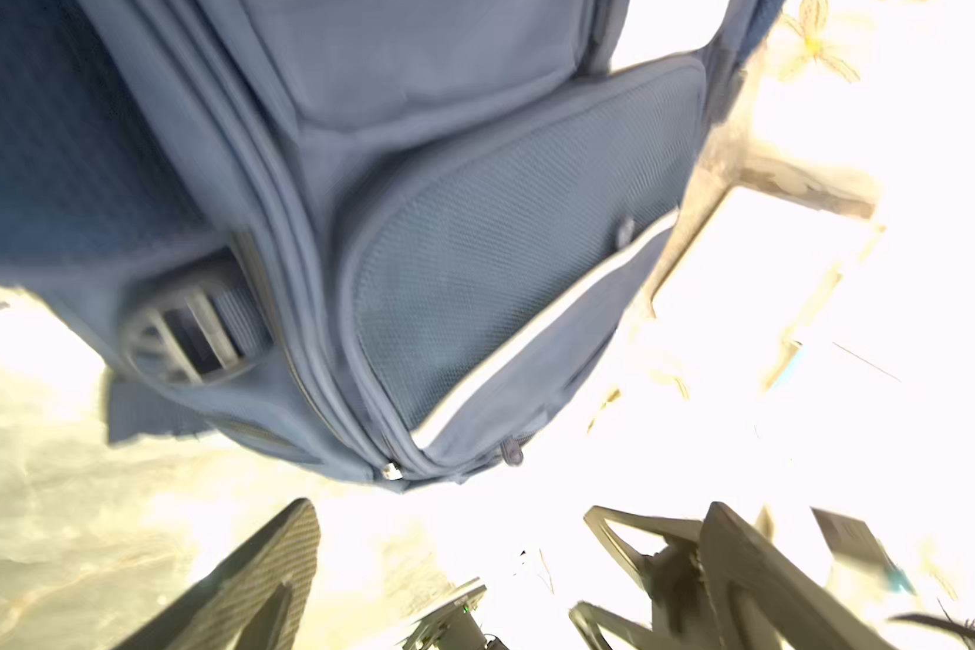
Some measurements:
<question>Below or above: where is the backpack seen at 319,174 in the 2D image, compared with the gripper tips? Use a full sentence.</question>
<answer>The backpack seen at 319,174 appears above the gripper tips in the 2D image.</answer>
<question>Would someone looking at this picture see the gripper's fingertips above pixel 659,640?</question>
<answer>Yes.</answer>
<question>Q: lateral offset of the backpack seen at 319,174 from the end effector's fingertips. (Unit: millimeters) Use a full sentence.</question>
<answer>Taken left-right from the claw, the backpack seen at 319,174 is located 42 mm left.</answer>
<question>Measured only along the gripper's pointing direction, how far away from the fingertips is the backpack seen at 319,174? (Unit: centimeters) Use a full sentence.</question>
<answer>The axial distance from the jaws to the backpack seen at 319,174 is 3 cm.</answer>
